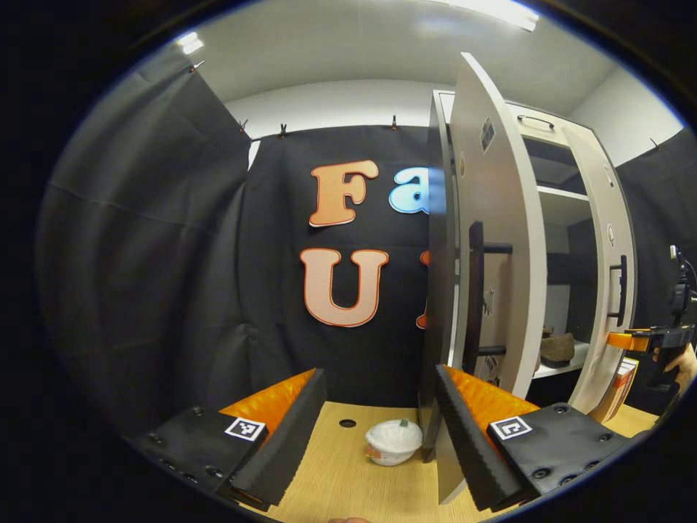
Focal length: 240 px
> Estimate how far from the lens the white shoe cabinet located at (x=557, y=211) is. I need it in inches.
16.7 inches.
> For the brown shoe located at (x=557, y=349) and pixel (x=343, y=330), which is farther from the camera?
Pixel (x=343, y=330).
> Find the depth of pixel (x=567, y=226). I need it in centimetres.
51.3 centimetres.
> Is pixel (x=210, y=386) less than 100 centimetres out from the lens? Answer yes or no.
Yes.
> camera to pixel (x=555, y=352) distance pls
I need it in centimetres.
31.3 centimetres.
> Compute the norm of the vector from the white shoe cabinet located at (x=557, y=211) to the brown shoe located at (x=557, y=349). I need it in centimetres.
41.5 centimetres.
